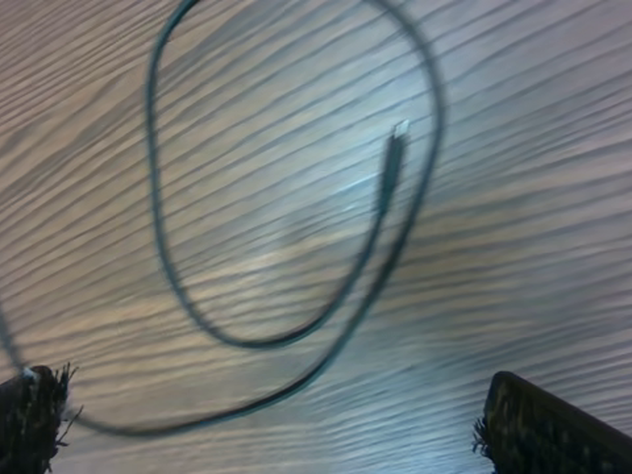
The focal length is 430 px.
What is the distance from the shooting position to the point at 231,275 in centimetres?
22.7

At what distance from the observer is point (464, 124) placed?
195 mm

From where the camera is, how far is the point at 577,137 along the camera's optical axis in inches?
7.36

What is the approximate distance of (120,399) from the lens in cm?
25.1

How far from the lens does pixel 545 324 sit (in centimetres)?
19.8

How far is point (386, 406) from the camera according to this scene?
217 mm

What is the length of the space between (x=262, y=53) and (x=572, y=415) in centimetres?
19.5

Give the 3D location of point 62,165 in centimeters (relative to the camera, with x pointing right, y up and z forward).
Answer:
(-15.1, 4.3, 24.2)

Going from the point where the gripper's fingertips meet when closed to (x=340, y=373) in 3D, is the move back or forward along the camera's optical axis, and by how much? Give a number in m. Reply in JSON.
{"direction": "forward", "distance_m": 0.125}

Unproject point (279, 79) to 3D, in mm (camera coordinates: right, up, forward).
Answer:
(-18, 78, 210)

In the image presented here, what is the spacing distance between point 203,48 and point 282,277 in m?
0.126

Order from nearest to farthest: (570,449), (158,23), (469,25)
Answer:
(570,449)
(469,25)
(158,23)

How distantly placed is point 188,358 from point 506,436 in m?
0.187

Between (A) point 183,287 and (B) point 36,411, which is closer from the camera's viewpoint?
(B) point 36,411

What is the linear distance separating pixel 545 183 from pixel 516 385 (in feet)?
0.427

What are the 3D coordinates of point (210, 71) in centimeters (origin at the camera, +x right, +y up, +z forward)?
(-5.5, 8.6, 21.7)

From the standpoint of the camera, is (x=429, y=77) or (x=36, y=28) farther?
(x=36, y=28)

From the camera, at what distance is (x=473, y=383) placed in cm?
20.7

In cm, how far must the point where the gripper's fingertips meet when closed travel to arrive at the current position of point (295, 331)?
12.9

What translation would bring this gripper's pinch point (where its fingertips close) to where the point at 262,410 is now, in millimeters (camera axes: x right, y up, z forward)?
(-21, -60, 137)

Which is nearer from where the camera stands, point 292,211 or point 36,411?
point 36,411

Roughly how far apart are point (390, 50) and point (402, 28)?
1.1 centimetres

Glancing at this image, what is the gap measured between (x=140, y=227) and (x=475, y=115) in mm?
181

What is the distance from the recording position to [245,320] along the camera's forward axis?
0.228 meters

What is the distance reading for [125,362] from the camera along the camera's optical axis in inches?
9.73

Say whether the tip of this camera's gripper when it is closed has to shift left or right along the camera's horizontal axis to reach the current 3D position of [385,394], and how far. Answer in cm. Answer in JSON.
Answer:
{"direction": "right", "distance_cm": 4.2}

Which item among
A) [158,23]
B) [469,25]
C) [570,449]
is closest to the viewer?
[570,449]
